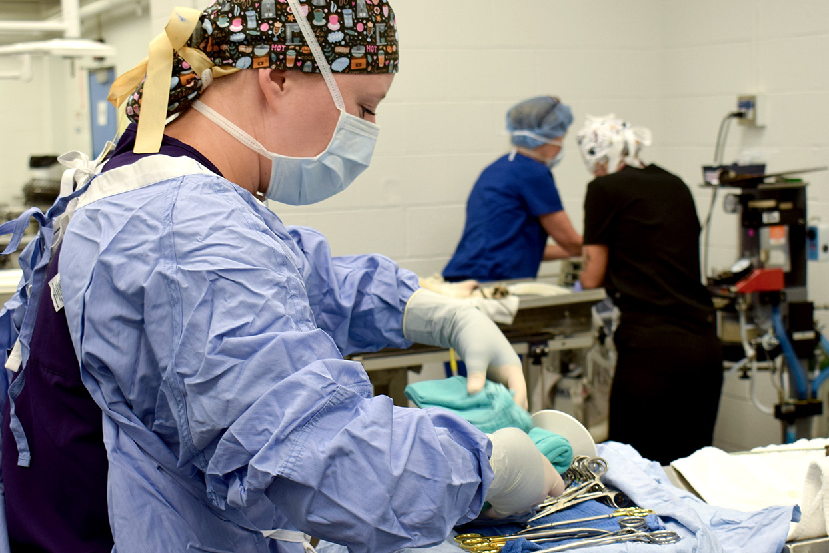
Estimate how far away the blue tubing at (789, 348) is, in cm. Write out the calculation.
Opposite edges: (773, 307), (806, 398)
Actual size across the line of sight: about 36.2 cm
Size in the image = sqrt((806 - 773)^2 + (398 - 307)^2) = 97 px
Focal length: about 750 px
Distance = focal length * actual size / size in the image = 750 * 36.2 / 97 = 279.9 cm
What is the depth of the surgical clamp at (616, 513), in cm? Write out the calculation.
Opposite edges: (519, 531), (654, 511)
Actual size across the line of sight: about 21.6 cm
Size in the image = sqrt((654 - 519)^2 + (531 - 511)^2) = 136 px
Distance = focal length * actual size / size in the image = 750 * 21.6 / 136 = 119.1 cm
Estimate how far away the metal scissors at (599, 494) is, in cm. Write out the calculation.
Opposite edges: (527, 519), (629, 502)
Actual size across the line of sight: about 17.0 cm
Size in the image = sqrt((629 - 527)^2 + (519 - 502)^2) = 103 px
Distance = focal length * actual size / size in the image = 750 * 17.0 / 103 = 123.8 cm
